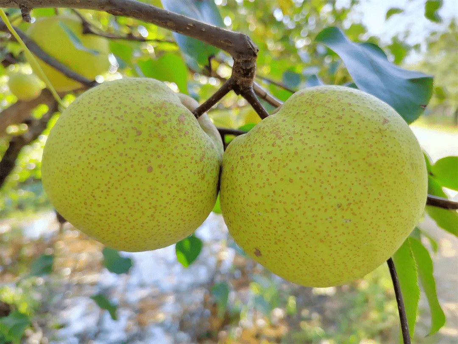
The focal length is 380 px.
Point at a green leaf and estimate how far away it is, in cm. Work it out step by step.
Pixel: (381, 74)
Edge pixels: (320, 32), (425, 105)
Size in the image = sqrt((425 - 320)^2 + (105 - 32)^2) = 128 px
Actual size: about 6.4 cm
Depth = focal length * actual size / size in the image = 380 * 6.4 / 128 = 19.0 cm
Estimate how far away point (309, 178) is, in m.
0.15
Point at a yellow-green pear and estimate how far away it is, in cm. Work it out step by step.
Pixel: (324, 187)
Edge pixels: (233, 236), (414, 137)
Size in the image = sqrt((414 - 233)^2 + (236 - 137)^2) = 206 px
Actual size: about 8.3 cm
Depth = focal length * actual size / size in the image = 380 * 8.3 / 206 = 15.3 cm
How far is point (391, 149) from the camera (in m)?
0.15
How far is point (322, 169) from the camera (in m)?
0.15
